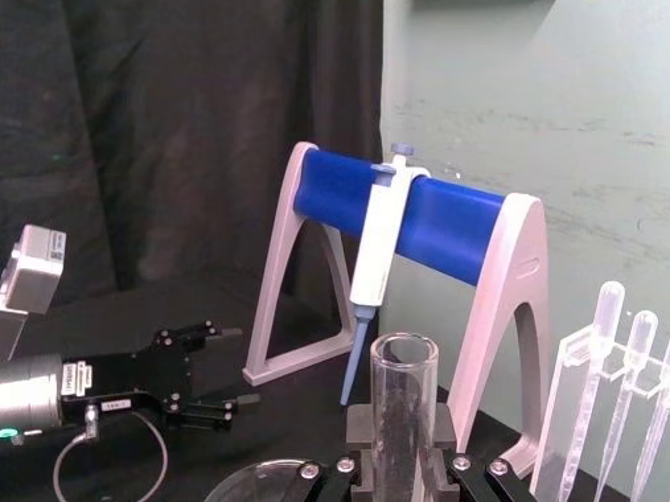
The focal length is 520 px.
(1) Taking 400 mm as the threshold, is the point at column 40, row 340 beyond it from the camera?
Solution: yes
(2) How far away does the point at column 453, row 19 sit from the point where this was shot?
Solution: 821 mm
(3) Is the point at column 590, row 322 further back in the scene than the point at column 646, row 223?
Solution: yes
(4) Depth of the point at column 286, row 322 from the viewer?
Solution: 760 mm
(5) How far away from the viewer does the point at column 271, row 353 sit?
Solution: 691 mm
